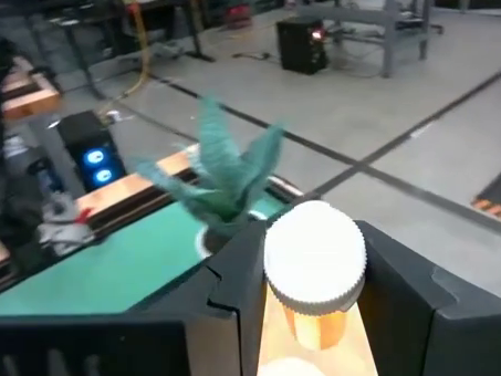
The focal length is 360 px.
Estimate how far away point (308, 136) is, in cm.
262.8
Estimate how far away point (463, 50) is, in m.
3.64
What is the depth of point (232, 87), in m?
3.72
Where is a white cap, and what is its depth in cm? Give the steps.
Location: (315, 260)
Opposite edges: (315, 200), (315, 314)
Apparent size = 314 - 200 = 114 px
Real size ~ 2.8 cm
Depth = focal length * real size / apparent size = 360 * 2.8 / 114 = 8.8 cm
